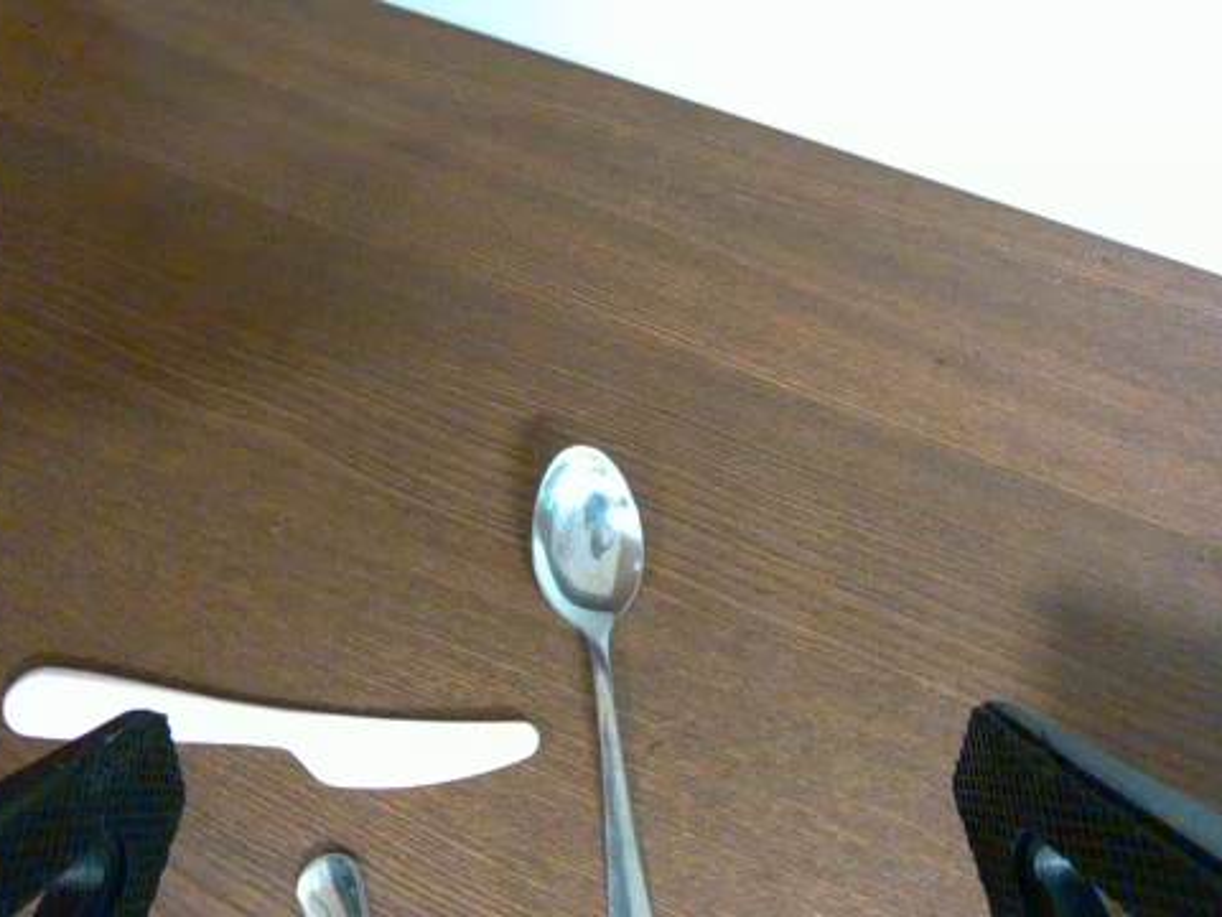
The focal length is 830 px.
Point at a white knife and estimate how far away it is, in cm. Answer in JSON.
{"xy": [365, 752], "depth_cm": 27.6}
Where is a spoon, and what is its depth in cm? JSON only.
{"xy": [586, 518], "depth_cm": 29.6}
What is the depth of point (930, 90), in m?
0.375
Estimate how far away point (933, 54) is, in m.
0.362
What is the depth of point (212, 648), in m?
0.290
